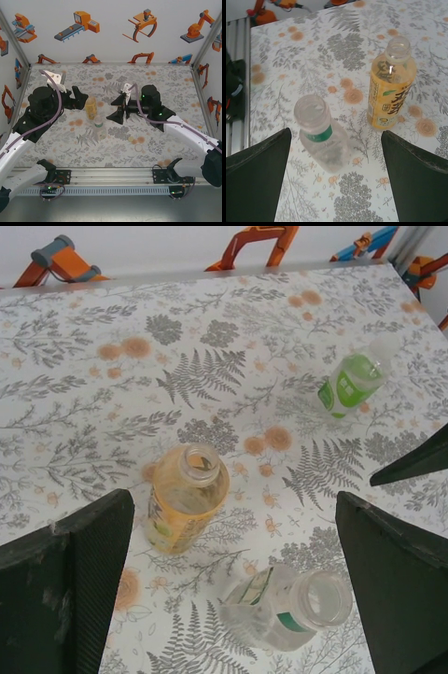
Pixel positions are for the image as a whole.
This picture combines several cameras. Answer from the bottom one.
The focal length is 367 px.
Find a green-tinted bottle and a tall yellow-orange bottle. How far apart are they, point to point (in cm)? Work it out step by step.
Green-tinted bottle: at (352, 382), depth ≈ 49.3 cm
Tall yellow-orange bottle: at (181, 496), depth ≈ 27.5 cm
Gap in the image plane ≈ 23.9 cm
Depth gap = 49.3 − 27.5 = 21.8 cm
Straight-line distance = √(gap in the image plane² + depth gap²) = √(23.9² + 21.8²) = 32.3 cm
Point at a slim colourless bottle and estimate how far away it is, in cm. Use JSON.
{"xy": [284, 604], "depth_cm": 27.4}
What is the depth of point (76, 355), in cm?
51.7
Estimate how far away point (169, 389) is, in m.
0.529
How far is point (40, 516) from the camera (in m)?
0.414
